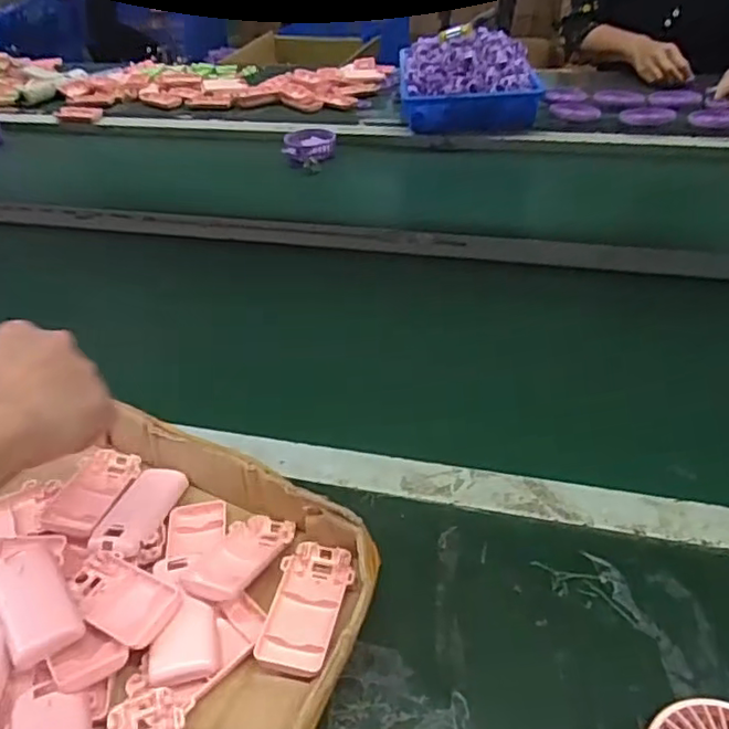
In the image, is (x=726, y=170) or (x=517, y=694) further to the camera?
(x=726, y=170)

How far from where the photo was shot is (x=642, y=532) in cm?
50.6

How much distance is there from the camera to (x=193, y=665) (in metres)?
0.419

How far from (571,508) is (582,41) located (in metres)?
1.381

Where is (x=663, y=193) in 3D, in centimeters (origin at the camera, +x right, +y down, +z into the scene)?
(55.6, -31.8, 121.4)

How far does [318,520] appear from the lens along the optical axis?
474mm

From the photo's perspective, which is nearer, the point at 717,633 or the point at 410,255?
the point at 717,633

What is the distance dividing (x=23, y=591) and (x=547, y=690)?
1.169ft

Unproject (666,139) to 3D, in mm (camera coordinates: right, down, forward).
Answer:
(520, -387, 1123)

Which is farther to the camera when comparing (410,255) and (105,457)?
(410,255)

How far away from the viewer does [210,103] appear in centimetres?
142.3

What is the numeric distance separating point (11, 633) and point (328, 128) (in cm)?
103.1

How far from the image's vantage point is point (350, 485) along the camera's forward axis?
1.847 ft

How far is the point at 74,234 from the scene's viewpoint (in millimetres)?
1060

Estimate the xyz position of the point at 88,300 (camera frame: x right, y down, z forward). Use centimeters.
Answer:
(-45.8, -10.6, 108.5)

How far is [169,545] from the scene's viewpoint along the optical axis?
0.505 m

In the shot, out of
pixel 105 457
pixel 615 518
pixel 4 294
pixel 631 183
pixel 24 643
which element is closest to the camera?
pixel 24 643

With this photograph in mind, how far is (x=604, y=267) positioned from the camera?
2.999 ft

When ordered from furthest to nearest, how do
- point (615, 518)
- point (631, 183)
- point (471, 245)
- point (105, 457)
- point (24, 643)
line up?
point (631, 183), point (471, 245), point (105, 457), point (615, 518), point (24, 643)

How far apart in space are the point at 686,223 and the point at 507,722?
1100mm

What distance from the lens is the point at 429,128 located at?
1201 millimetres

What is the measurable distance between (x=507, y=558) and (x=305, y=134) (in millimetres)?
942

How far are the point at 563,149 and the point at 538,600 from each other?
94.1cm
